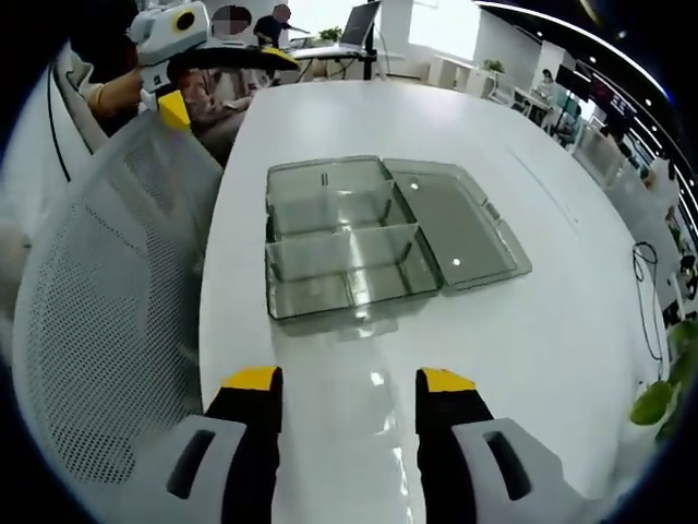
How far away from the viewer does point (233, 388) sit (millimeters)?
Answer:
75 mm
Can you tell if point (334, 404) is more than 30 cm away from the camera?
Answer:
No
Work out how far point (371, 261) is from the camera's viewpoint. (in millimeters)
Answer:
197 mm
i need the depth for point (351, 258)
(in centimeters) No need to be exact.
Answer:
19 cm
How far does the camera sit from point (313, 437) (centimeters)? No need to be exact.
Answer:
13 cm
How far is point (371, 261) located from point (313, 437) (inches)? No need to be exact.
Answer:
6 in
